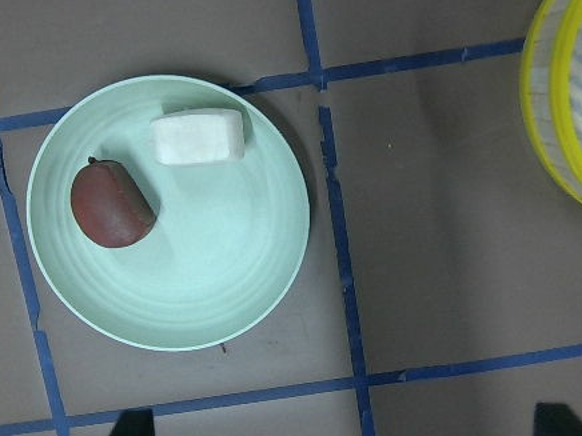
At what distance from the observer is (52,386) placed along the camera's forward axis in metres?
0.493

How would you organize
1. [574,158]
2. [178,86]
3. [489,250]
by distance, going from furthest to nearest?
1. [489,250]
2. [178,86]
3. [574,158]

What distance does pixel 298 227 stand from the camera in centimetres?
45.2

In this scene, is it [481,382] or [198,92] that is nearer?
[198,92]

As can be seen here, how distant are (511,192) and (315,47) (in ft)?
0.593

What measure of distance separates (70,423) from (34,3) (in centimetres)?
32.4

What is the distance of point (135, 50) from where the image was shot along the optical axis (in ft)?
1.430

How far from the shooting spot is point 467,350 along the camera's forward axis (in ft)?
1.595

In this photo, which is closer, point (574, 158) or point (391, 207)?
point (574, 158)

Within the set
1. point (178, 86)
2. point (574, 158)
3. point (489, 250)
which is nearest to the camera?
point (574, 158)

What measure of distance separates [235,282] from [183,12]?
0.655ft

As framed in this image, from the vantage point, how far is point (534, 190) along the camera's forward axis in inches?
18.07

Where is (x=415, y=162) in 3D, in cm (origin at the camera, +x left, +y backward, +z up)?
(-9.2, -45.4, 4.1)

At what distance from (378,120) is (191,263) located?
0.575 feet

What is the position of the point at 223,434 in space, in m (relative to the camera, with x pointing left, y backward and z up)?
(0.054, -0.502, -0.174)

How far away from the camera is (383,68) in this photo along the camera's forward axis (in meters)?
0.439

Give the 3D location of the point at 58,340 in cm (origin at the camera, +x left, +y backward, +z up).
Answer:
(18.1, -48.5, -9.6)

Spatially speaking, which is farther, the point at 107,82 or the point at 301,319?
the point at 301,319

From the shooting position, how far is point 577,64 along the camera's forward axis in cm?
37.2

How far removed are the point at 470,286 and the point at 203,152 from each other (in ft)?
0.741

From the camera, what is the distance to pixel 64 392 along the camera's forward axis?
1.623 ft

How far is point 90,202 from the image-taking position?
430mm

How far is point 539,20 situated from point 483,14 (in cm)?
4.0
